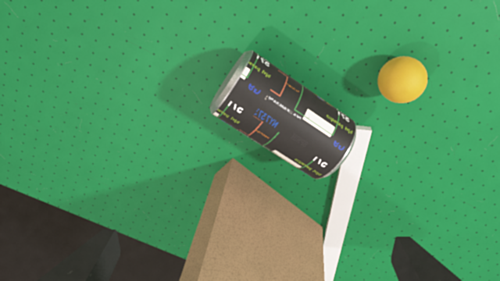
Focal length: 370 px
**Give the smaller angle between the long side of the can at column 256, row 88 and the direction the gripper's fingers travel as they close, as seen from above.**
33°

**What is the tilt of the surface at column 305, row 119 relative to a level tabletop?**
39°

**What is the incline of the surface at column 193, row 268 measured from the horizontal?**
90°

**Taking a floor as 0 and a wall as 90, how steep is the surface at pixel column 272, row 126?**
5°

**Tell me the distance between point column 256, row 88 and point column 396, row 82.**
11.5 cm

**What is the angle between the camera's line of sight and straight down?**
34°

